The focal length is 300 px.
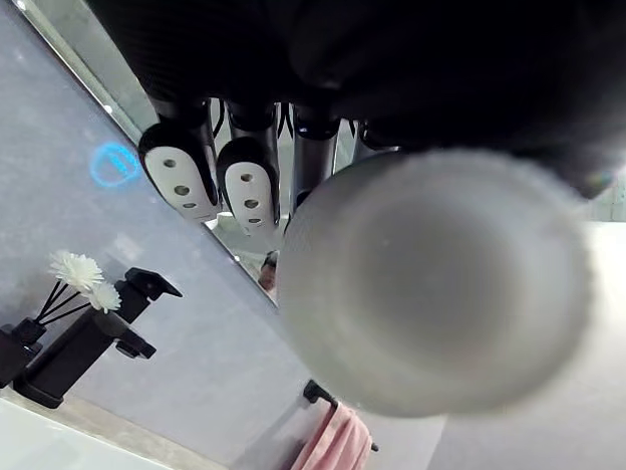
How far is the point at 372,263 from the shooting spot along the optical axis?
0.249 feet

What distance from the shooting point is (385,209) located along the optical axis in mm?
75

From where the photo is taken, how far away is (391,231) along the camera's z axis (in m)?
0.074

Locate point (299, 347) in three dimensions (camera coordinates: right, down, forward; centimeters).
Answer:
(-0.4, 3.6, 9.5)

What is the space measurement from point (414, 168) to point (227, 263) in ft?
1.612

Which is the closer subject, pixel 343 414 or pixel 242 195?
pixel 242 195

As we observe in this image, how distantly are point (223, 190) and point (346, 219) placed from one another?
47mm

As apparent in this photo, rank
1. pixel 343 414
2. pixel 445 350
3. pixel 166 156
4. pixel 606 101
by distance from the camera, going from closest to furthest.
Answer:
pixel 606 101 < pixel 445 350 < pixel 166 156 < pixel 343 414

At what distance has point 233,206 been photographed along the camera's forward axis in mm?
107

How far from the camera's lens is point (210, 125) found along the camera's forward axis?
0.091 m

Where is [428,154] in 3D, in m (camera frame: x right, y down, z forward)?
(0.027, -0.019, 0.071)

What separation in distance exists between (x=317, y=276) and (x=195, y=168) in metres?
0.050

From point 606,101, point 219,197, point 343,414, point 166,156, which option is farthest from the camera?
point 343,414

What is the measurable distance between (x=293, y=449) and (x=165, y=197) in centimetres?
74.5

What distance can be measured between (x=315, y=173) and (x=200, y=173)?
0.129 feet

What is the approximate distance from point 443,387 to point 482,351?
11 millimetres

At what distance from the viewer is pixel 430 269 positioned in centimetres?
7.1

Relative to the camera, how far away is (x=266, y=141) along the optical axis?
0.306 feet

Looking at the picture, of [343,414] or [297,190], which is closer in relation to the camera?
[297,190]

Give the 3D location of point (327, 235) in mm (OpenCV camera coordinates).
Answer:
(4, 0, 79)

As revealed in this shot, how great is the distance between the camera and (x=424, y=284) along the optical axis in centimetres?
7.1

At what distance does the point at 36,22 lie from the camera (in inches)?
13.57

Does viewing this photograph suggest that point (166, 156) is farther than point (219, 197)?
No
